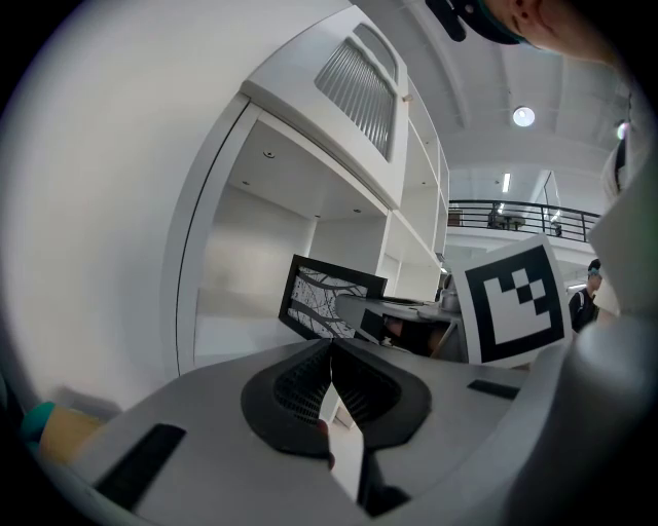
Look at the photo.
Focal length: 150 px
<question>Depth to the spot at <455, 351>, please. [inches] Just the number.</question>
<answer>2.5</answer>
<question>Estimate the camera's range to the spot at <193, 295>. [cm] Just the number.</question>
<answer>10.2</answer>
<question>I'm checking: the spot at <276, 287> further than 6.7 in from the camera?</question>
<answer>Yes</answer>
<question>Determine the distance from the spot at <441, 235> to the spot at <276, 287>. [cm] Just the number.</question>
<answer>87.6</answer>
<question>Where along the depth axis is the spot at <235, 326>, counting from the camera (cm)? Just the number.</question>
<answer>18.6</answer>
